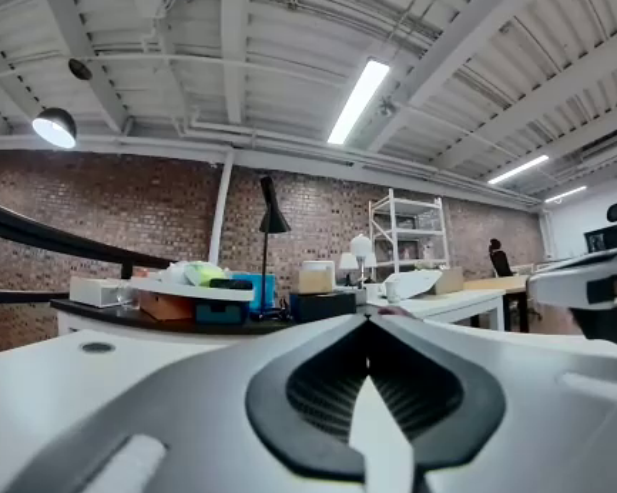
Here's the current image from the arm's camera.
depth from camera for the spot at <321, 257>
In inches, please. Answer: Approximately 116.8 inches.
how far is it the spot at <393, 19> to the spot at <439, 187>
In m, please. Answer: Approximately 3.193 metres.
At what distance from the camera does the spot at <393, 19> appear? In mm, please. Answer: Estimated at 1146 millimetres.
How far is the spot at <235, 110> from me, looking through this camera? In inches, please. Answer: Approximately 87.4 inches.
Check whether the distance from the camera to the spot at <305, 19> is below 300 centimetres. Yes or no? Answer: yes
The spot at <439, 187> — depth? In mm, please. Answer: It's roughly 3569 millimetres from the lens.
